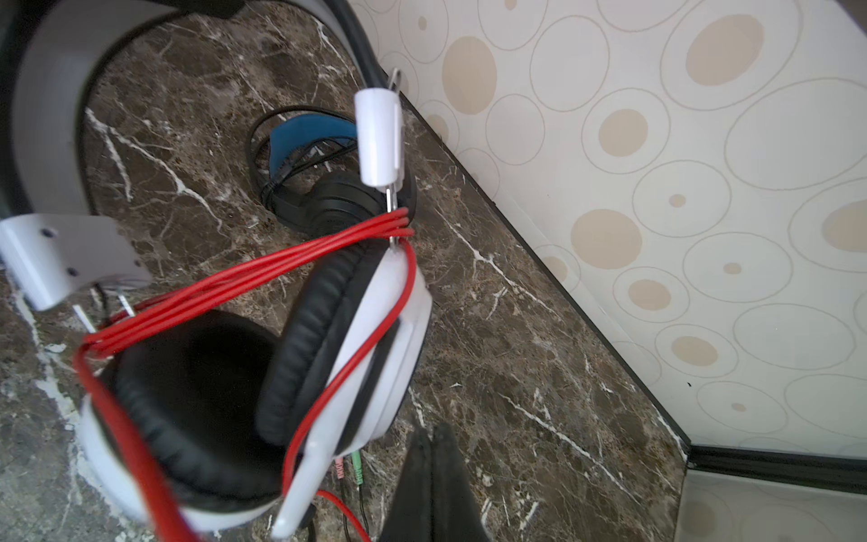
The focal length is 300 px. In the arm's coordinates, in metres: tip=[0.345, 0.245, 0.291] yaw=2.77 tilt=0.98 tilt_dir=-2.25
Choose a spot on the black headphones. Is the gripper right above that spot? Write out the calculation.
Black headphones: at (338, 204)
Going straight down, the gripper lands at: (384, 436)
Error right in the picture ~ -0.023 m
Error up in the picture ~ 0.199 m
Picture right, in the arm's axes = (cos(yaw), sin(yaw)) = (cos(2.77), sin(2.77)) = (-0.932, 0.363)
Picture up, in the arm's axes = (-sin(yaw), cos(yaw)) = (-0.363, -0.932)
Move = error right * picture right + error up * picture up = -0.023 * (-0.932, 0.363) + 0.199 * (-0.363, -0.932) = (-0.051, -0.194) m
Goal = tip + move = (0.345, 0.245) + (-0.051, -0.194) = (0.294, 0.051) m
Length of the move = sqrt((-0.051)**2 + (-0.194)**2) = 0.201 m
Lined up (within 0.02 m)? 0.201 >= 0.02, so no
